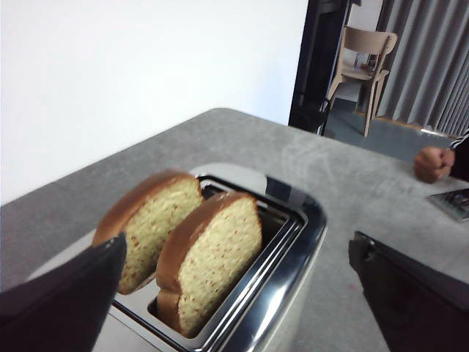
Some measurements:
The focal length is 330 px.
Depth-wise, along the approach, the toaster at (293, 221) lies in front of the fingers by 0.15 metres.
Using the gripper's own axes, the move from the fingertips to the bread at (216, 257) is 0.02 metres left, 0.06 metres down and 0.08 metres forward.
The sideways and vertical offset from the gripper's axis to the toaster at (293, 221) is 0.05 metres right and 0.07 metres down.
